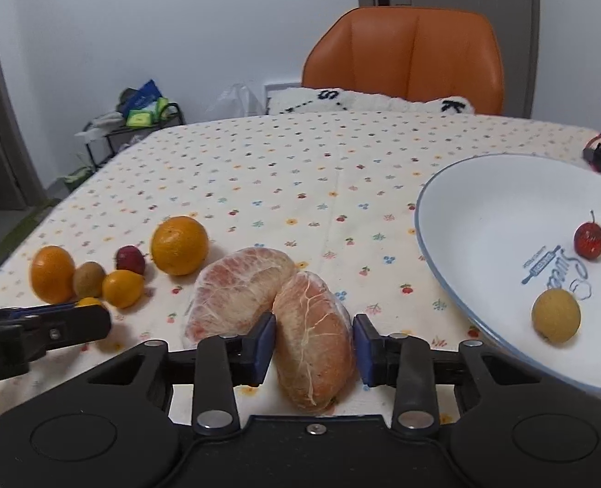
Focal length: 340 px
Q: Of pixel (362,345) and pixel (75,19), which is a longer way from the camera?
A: pixel (75,19)
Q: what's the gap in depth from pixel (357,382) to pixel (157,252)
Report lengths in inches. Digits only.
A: 2.4
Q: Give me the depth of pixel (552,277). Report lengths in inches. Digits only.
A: 6.6
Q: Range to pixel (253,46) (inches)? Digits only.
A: 58.5
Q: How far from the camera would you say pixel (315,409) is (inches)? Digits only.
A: 4.6
